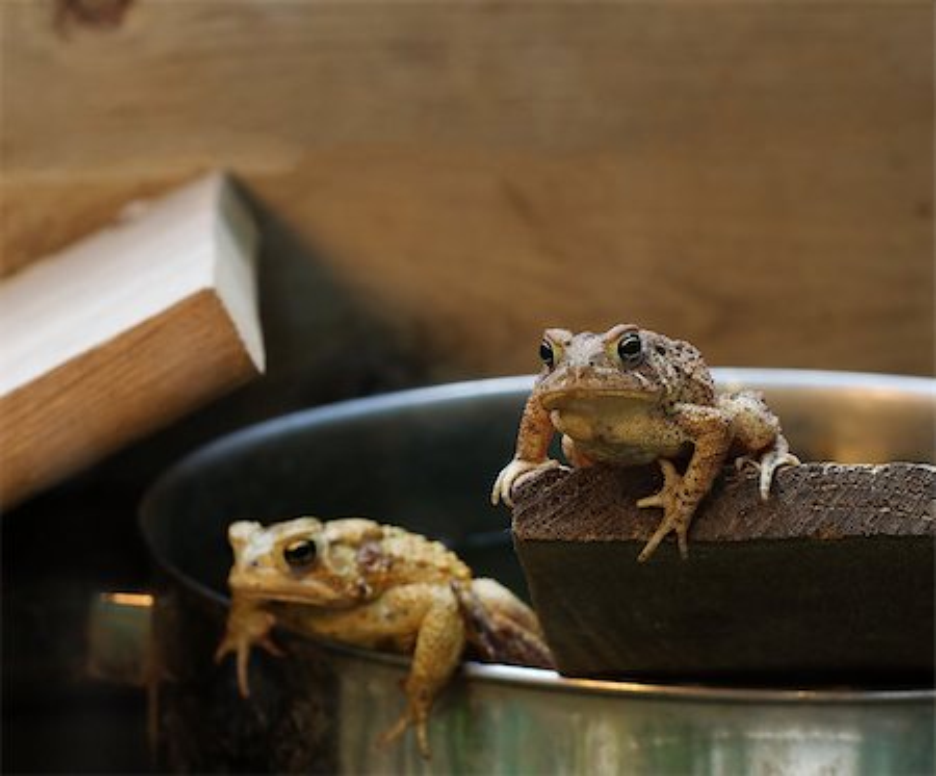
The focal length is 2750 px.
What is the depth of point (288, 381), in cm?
75.1
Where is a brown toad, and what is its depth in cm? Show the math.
Pixel: (371, 602)
Opposite edges: (234, 568), (546, 648)
Size in the image = √((546 - 234)² + (648 - 568)²) = 322 px
Real size ≈ 6.8 cm
Depth = focal length × real size / size in the image = 2750 × 6.8 / 322 = 58.1 cm
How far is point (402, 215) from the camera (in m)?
0.732
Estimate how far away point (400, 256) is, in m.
0.737
